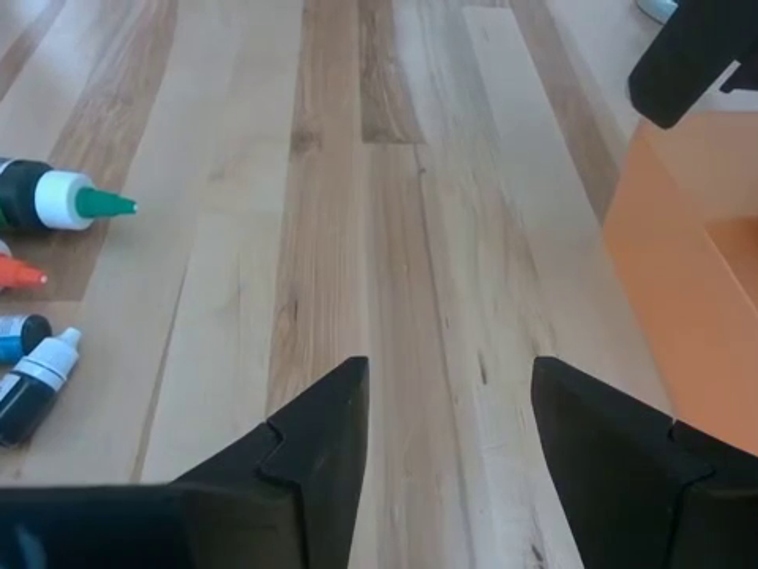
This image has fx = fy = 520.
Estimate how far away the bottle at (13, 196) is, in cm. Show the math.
True size ≈ 3.1 cm
Edge pixels: (11, 227), (17, 160)
Size in pixels = sqrt((17 - 11)^2 + (227 - 160)^2) = 67 px
Depth = focal length * true size / size in pixels = 520 * 3.1 / 67 = 24.1 cm
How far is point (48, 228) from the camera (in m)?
0.242
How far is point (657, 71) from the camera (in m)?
0.195
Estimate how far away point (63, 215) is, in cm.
23.6
